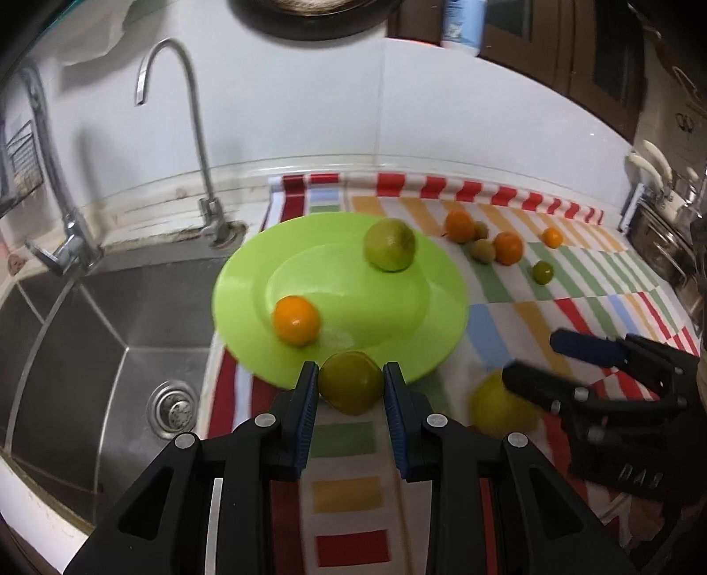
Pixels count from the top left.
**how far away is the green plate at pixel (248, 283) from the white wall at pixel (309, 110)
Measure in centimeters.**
25.7 cm

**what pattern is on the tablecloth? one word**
striped

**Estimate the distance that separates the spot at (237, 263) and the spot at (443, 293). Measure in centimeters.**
19.3 cm

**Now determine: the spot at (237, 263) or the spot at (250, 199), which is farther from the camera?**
The spot at (250, 199)

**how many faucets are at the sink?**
two

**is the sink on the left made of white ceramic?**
no, it's grey metal

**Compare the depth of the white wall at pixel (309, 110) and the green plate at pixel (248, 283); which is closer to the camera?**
The green plate

